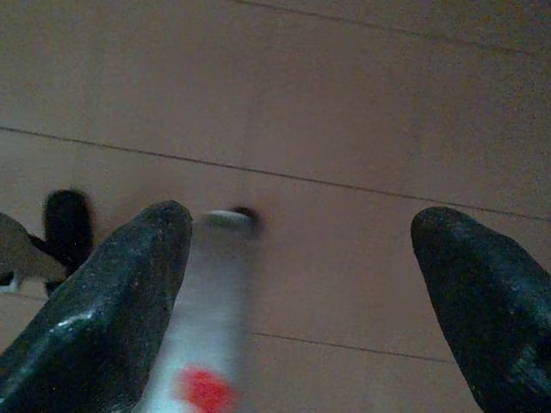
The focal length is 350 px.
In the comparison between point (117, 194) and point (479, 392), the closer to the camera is point (479, 392).
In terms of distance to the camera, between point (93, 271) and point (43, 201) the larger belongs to point (43, 201).
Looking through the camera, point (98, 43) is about 0.618m away.
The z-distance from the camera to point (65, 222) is 0.590m.
